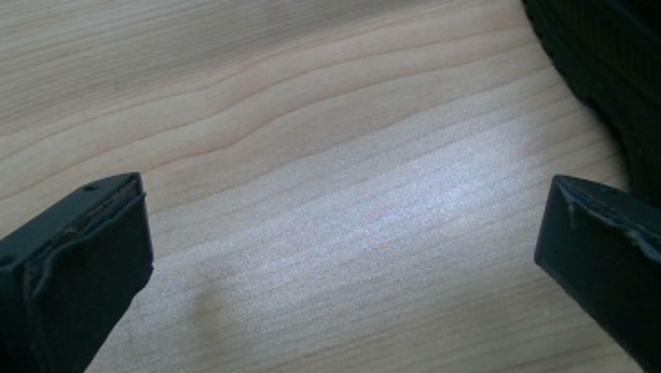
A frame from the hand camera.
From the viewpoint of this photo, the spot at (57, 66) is 6 inches away.
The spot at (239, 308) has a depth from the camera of 4 inches.
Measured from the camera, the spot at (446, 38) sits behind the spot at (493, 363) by 2 inches.
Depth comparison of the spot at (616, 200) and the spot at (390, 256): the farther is the spot at (390, 256).
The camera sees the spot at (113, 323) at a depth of 3 inches.
